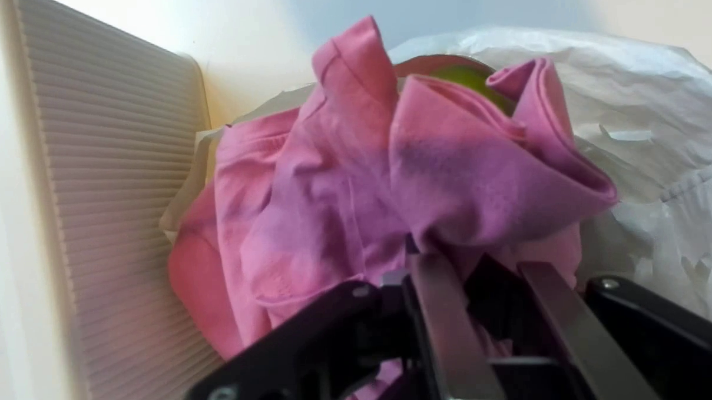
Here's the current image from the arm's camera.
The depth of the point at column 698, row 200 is 16.8cm.
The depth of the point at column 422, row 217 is 12.4cm.
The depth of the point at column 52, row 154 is 21.5cm.
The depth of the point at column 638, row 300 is 11.4cm.
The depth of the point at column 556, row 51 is 21.6cm.
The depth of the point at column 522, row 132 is 12.3cm.
